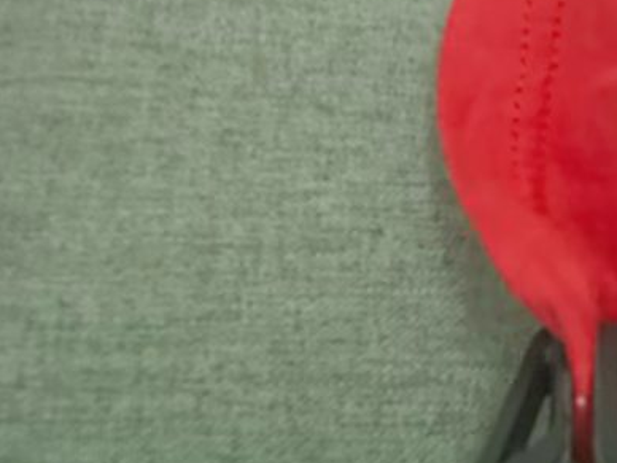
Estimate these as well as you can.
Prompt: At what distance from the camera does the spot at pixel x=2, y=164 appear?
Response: approx. 4.8 inches

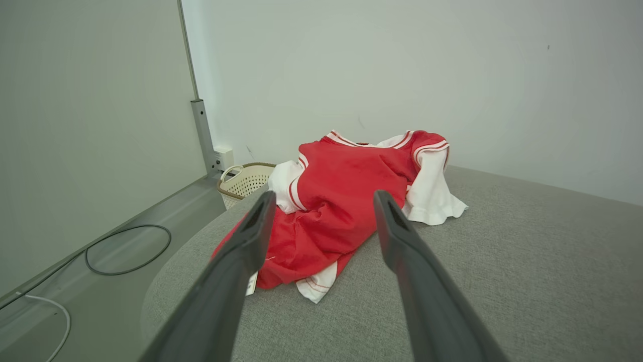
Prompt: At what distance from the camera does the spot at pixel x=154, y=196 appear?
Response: approx. 30.7 inches

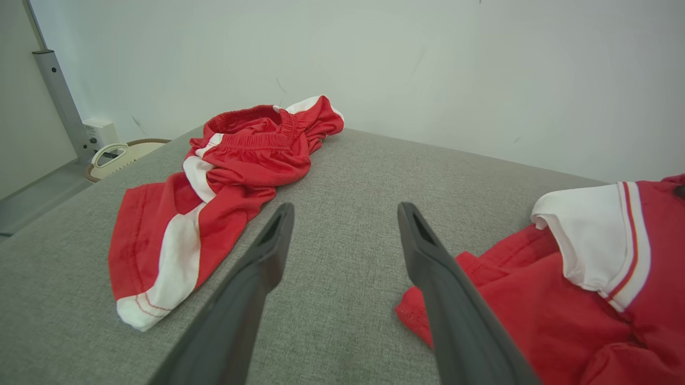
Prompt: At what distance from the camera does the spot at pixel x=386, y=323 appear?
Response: approx. 6.8 inches

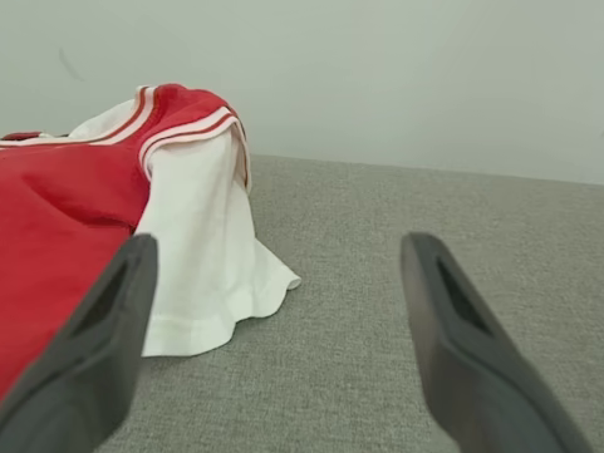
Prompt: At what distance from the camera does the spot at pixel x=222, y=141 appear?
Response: approx. 12.4 inches

